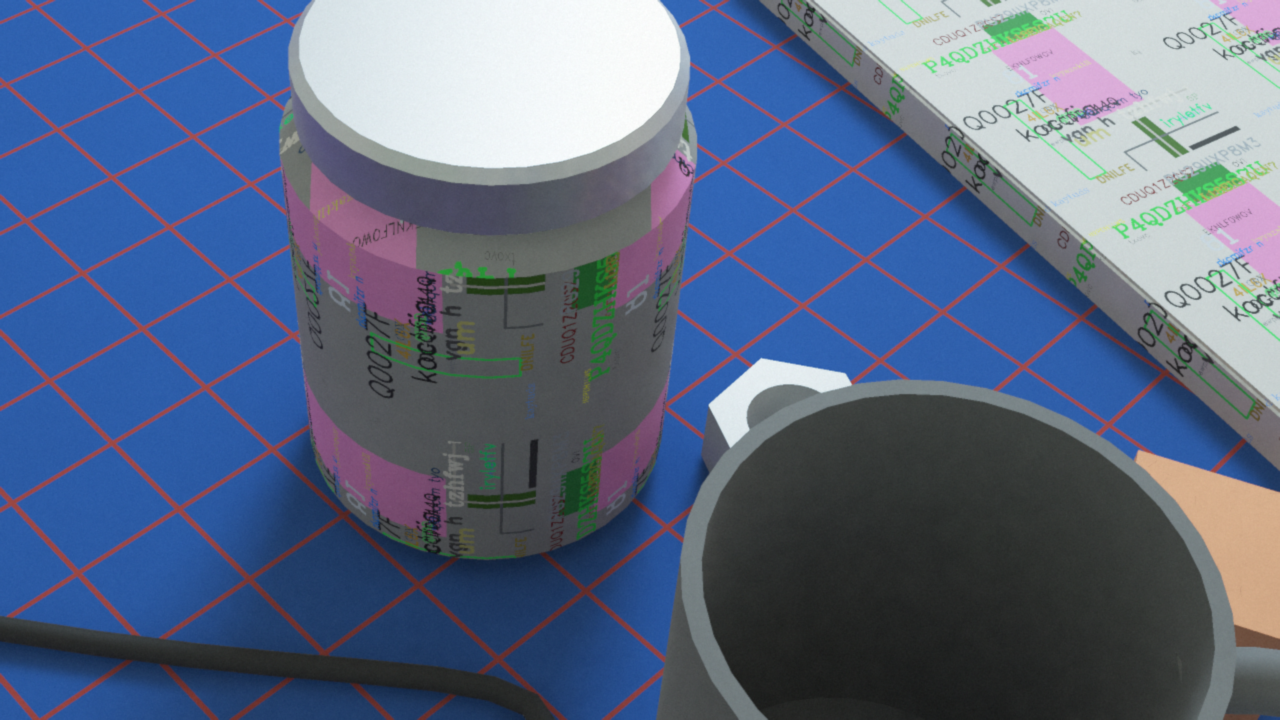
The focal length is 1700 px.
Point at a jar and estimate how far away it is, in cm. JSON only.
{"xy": [487, 259], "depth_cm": 28.4}
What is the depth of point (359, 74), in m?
0.29
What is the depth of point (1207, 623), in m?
0.24
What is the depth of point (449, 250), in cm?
28.4
